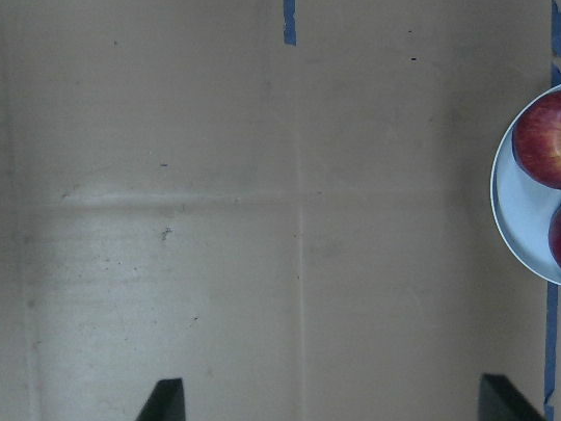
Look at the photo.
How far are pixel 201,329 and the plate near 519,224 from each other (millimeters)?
~298 mm
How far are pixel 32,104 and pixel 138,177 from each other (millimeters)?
~109 mm
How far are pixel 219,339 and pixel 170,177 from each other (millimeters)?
~152 mm
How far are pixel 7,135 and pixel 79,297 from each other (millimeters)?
~154 mm
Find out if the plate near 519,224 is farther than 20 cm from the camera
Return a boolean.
true
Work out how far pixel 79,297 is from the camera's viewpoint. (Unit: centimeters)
~43.6 cm
